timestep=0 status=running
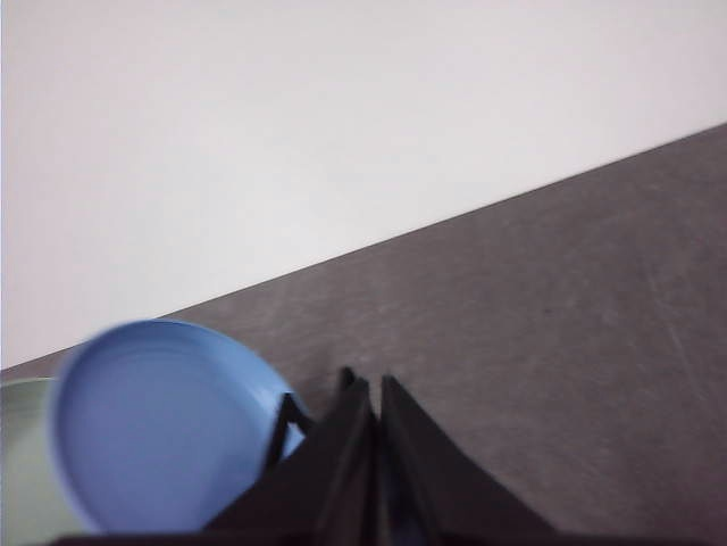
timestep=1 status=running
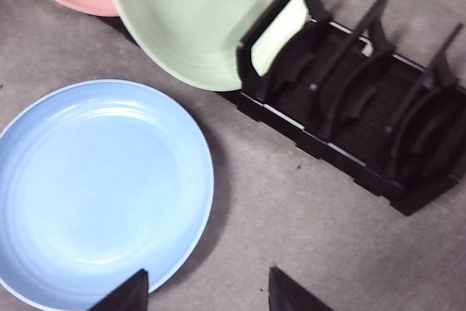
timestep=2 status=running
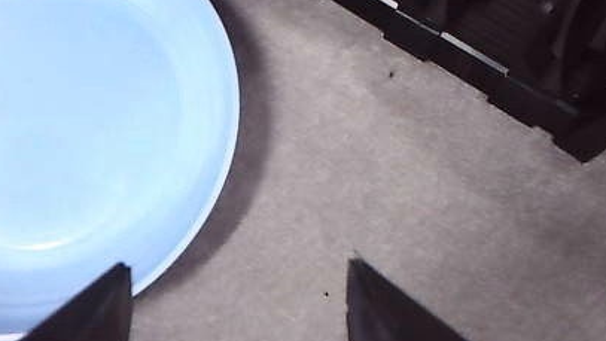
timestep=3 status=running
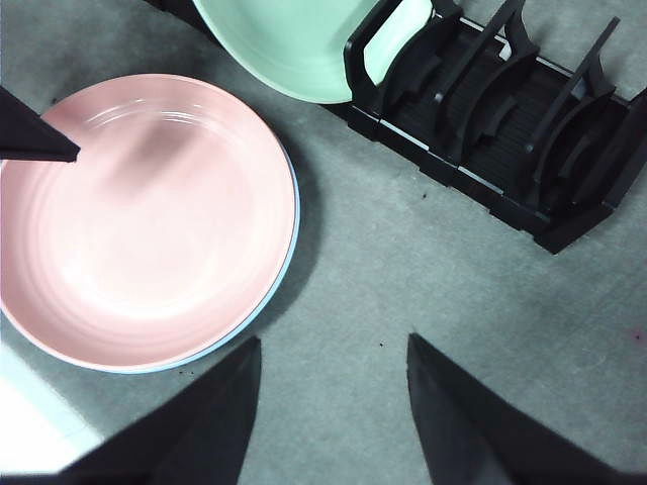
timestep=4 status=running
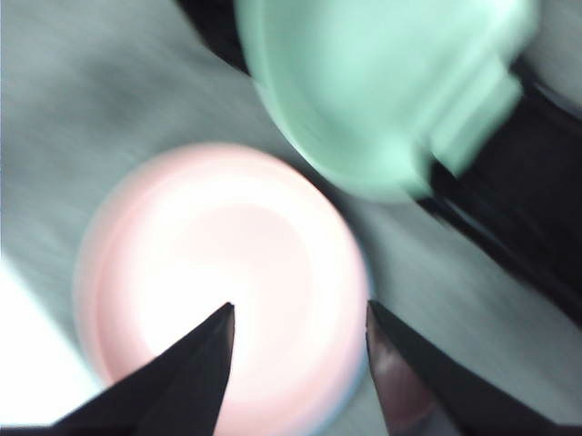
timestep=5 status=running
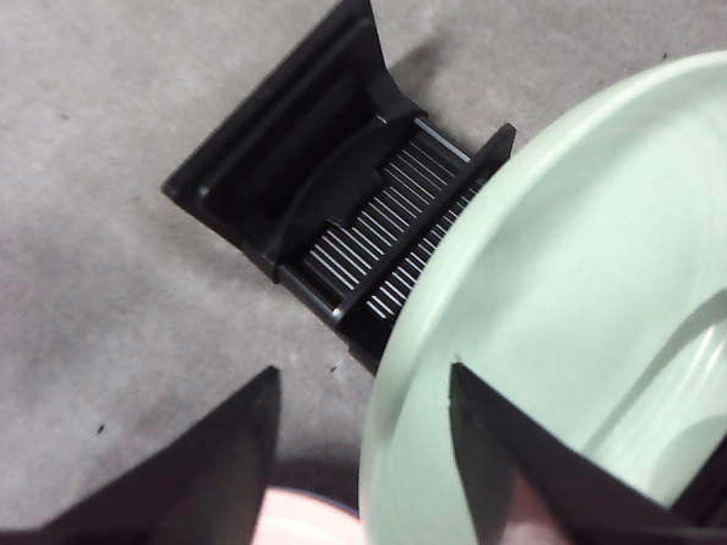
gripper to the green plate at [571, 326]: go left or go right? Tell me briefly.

Right, judging by the image.

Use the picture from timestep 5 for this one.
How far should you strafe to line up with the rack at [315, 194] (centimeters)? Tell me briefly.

2.3 centimetres left to line up with the rack at [315, 194].

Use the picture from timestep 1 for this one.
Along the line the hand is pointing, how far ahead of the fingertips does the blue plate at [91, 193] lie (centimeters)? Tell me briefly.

Approx. 19.8 centimetres.

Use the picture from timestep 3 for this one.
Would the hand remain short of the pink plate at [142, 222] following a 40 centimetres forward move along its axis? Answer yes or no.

No

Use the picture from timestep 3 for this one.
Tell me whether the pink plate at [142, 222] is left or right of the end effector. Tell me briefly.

The pink plate at [142, 222]? left.

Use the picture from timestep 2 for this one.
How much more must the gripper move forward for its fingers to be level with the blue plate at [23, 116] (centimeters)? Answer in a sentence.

The blue plate at [23, 116] is 20.0 centimetres ahead.

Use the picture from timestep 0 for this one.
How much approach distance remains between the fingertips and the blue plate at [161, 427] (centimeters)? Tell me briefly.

The blue plate at [161, 427]: 19.0 centimetres.

